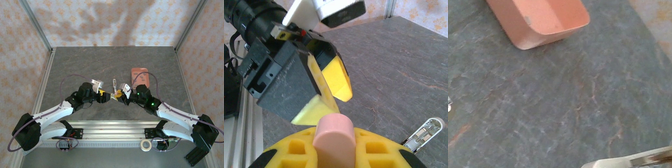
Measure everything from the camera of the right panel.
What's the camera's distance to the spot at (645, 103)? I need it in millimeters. 469 mm
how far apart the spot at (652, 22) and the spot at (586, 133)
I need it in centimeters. 44.2 cm
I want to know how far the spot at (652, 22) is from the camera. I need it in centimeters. 67.1 cm
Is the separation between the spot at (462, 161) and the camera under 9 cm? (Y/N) N
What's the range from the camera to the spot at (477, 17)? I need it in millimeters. 303 mm
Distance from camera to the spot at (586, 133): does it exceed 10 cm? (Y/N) Y
